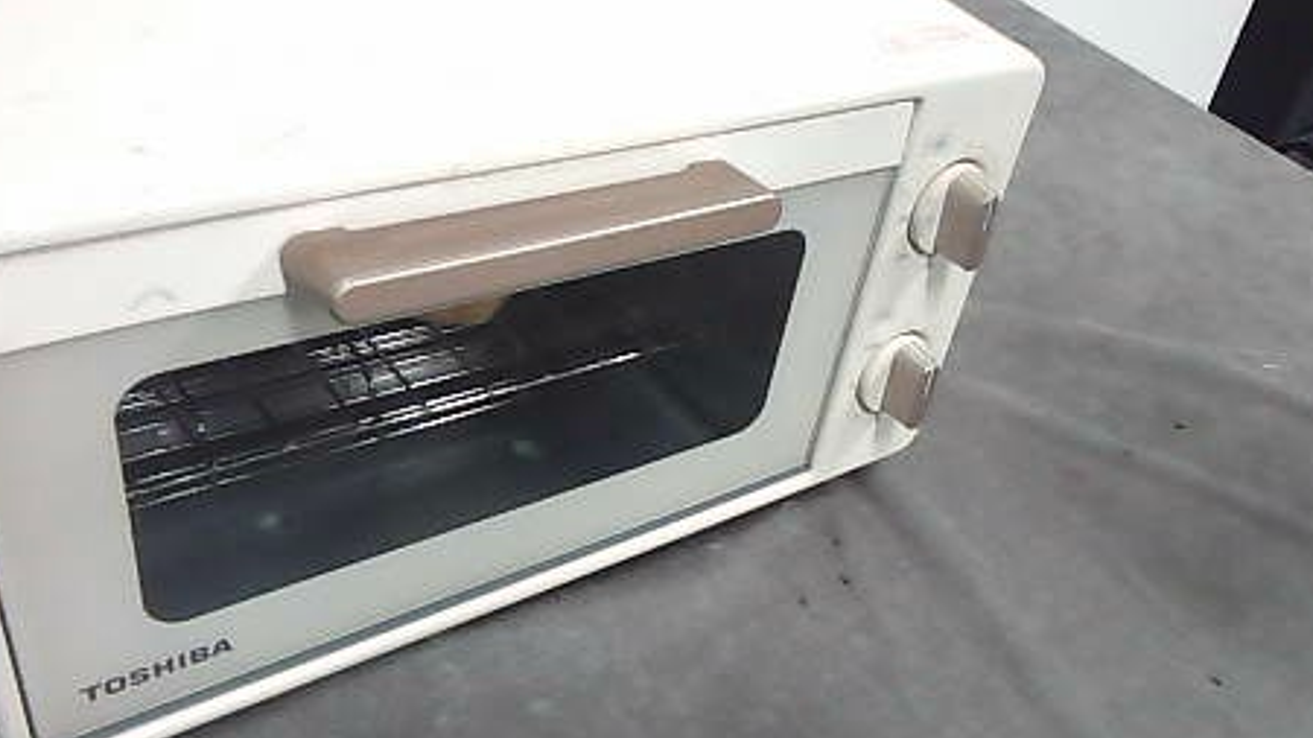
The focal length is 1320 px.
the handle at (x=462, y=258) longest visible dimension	13 centimeters.
